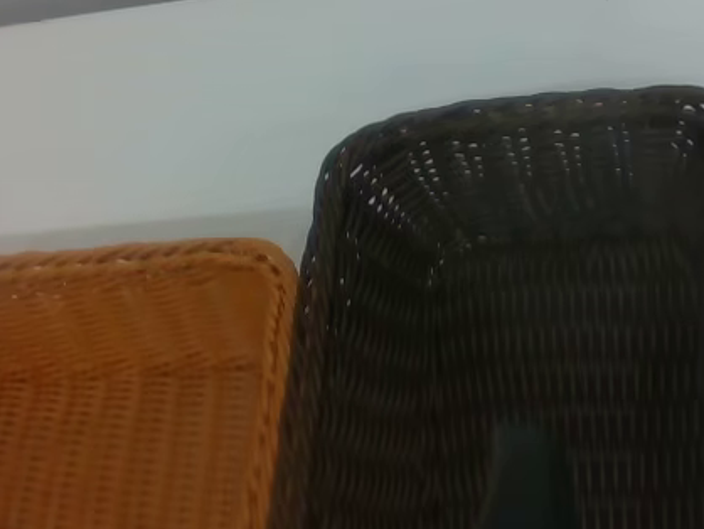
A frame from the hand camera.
The real-world distance between the black basket at (553, 312) and the spot at (164, 56) is approximately 34 cm.
As for the black basket at (553, 312) and the spot at (120, 160), the farther away is the spot at (120, 160).
The distance separating the spot at (172, 85) and the spot at (261, 144) is roughly 9 cm.
From the camera's viewpoint, the closer of the spot at (400, 341) and the spot at (172, 85) is the spot at (400, 341).
The spot at (164, 56) is at a depth of 70 cm.
The depth of the spot at (347, 209) is 50 cm.
In the real scene, the spot at (347, 209) and the spot at (371, 63) are separated by 17 cm, point to point.
The spot at (371, 63) appears at a camera distance of 64 cm.
